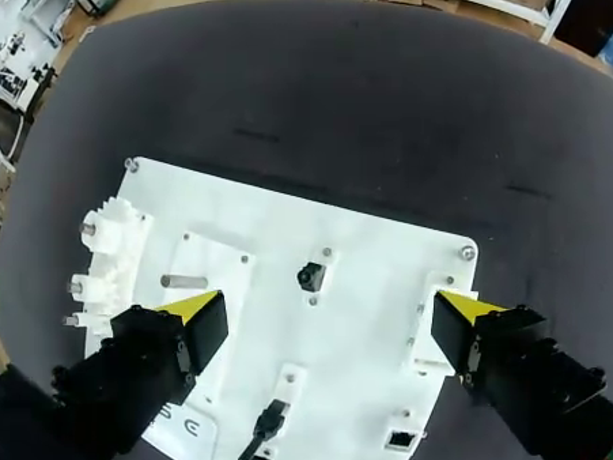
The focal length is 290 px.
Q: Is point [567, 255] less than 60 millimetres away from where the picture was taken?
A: No.
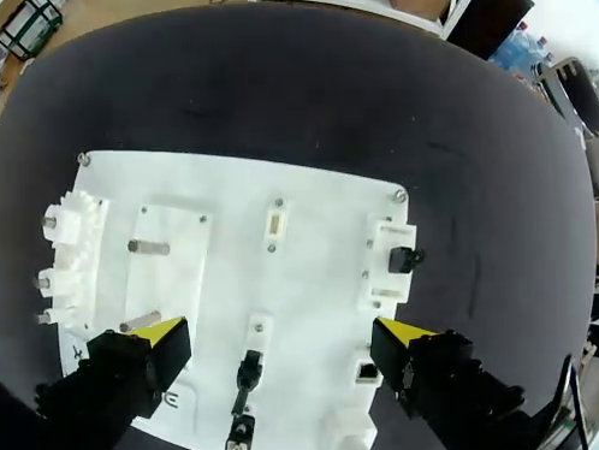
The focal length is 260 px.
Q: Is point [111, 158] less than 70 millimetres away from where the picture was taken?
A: No.
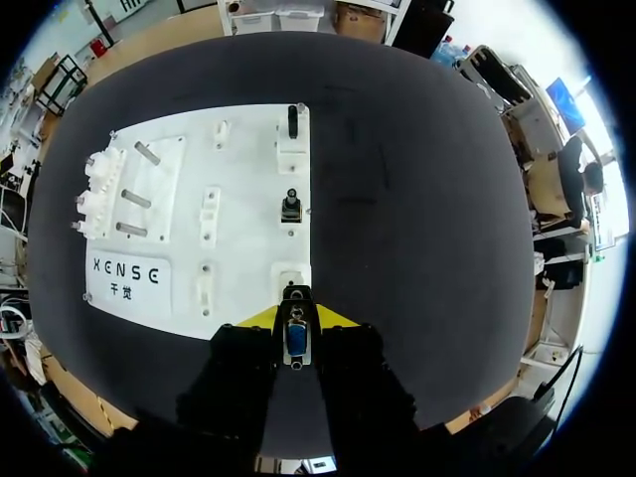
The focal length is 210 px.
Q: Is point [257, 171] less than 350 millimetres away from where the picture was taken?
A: Yes.
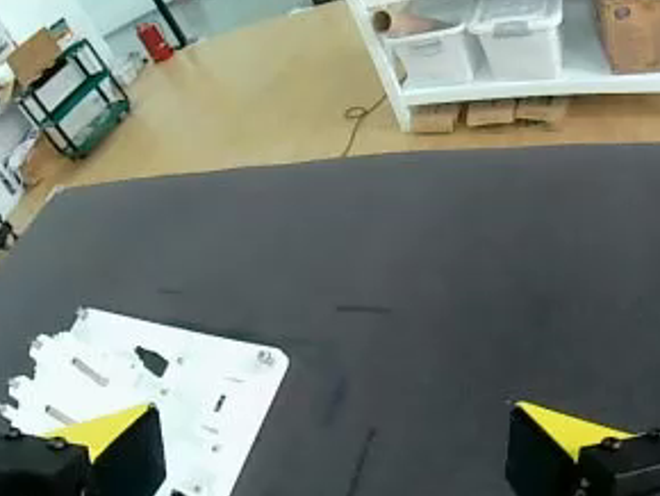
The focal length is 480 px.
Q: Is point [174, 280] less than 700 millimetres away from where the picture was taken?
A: Yes.
